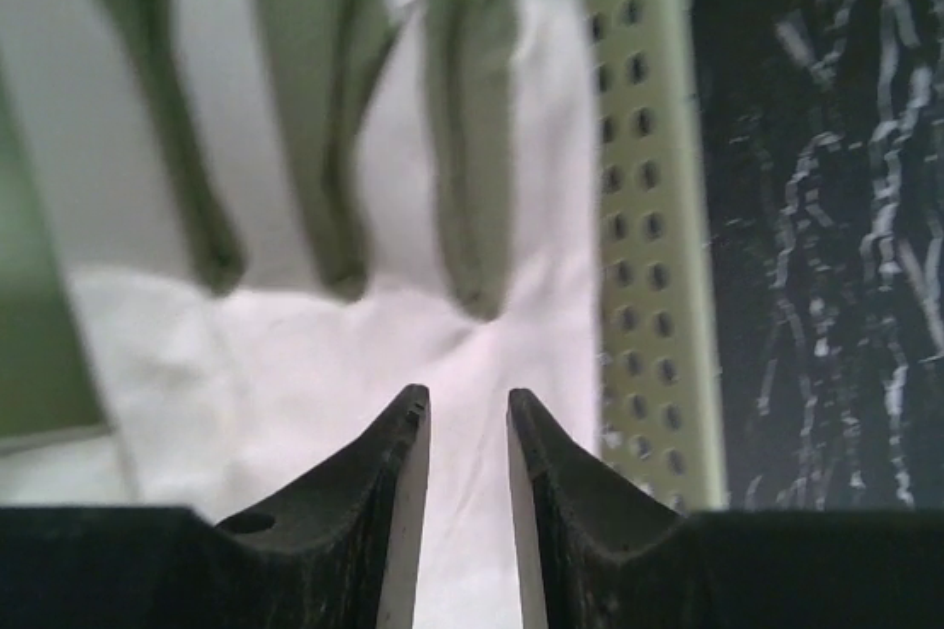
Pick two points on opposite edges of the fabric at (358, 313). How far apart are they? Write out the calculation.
Actual size ≈ 14.3 cm
Opposite edges: (68, 294), (597, 330)
Size in pixels = √((597 - 68)² + (330 - 294)²) = 530 px
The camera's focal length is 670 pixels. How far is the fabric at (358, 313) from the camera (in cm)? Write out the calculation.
Depth = focal length · actual size / size in pixels = 670 · 14.3 / 530 = 18.1 cm
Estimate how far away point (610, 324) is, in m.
0.221
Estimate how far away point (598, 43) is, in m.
0.192
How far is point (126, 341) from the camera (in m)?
0.165
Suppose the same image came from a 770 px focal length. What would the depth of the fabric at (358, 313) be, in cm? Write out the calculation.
Depth = focal length · actual size / size in pixels = 770 · 14.3 / 530 = 20.8 cm
